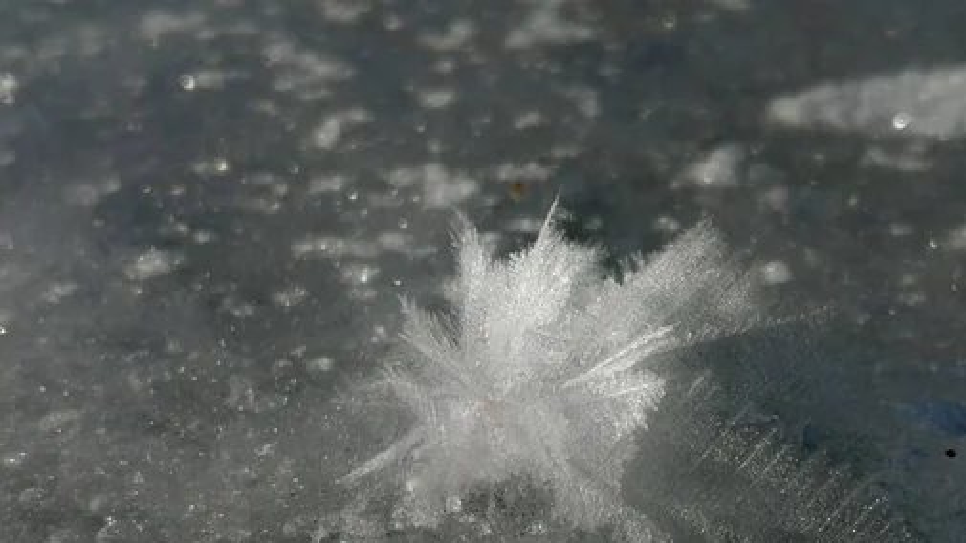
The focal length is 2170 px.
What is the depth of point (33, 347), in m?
0.221
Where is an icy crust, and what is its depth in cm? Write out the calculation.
Pixel: (601, 402)
Endpoints: (402, 341), (900, 524)
Size in pixels = sqrt((900 - 402)^2 + (524 - 341)^2) = 531 px
True size ≈ 5.0 cm
Depth = focal length * true size / size in pixels = 2170 * 5.0 / 531 = 20.4 cm
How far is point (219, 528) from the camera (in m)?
0.202
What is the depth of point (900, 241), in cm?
22.5
